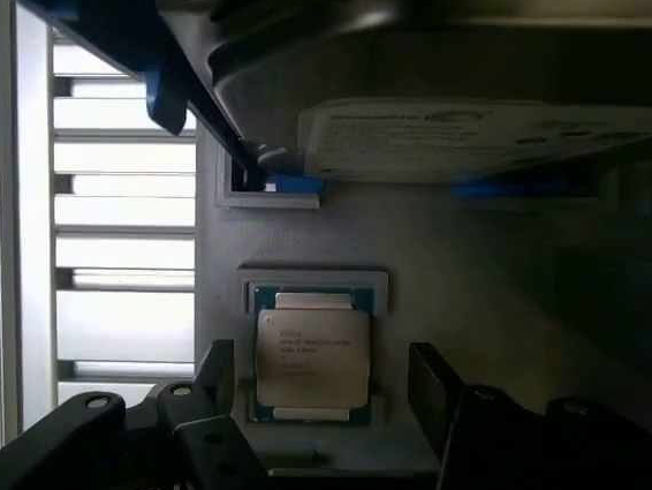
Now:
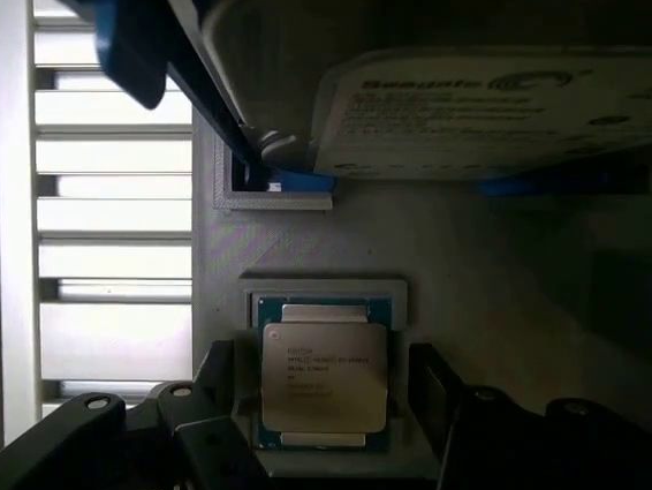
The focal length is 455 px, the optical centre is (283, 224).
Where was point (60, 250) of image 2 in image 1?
[75, 243]
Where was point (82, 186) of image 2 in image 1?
[96, 184]
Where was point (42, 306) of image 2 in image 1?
[58, 293]
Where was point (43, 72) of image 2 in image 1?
[60, 80]
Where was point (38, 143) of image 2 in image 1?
[56, 145]
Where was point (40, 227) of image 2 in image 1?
[57, 222]
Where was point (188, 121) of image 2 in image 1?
[192, 127]
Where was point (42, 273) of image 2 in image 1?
[58, 264]
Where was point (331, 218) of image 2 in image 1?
[319, 216]
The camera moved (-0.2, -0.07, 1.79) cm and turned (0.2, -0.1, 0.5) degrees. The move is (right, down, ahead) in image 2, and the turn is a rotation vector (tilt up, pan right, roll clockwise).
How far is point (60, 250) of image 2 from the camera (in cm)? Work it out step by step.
Same point in image 1: (75, 243)
Lens distortion: small
Corrected for the turn = (75, 243) rotated by (-0.2, 0.1, -0.5) degrees = (76, 246)
Parallax in x = 76 - 60 = 16 px
Pixels from centre = 76 - 283 = -207 px
Depth = (focal length * move right - pixels from centre * move ahead) / parallax = (455 * (-0.2) - (-207) * 1.79) / 16 = (-91 - (-370.53)) / 16 = 279.53 / 16 = 17.5 cm
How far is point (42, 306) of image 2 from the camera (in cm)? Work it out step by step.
Same point in image 1: (58, 293)
Lens distortion: small
Corrected for the turn = (58, 293) rotated by (-0.2, 0.1, -0.5) degrees = (59, 297)
Parallax in x = 59 - 42 = 17 px
Pixels from centre = 59 - 283 = -224 px
Depth = (focal length * move right - pixels from centre * move ahead) / parallax = (455 * (-0.2) - (-224) * 1.79) / 17 = (-91 - (-400.96)) / 17 = 309.96 / 17 = 18.2 cm
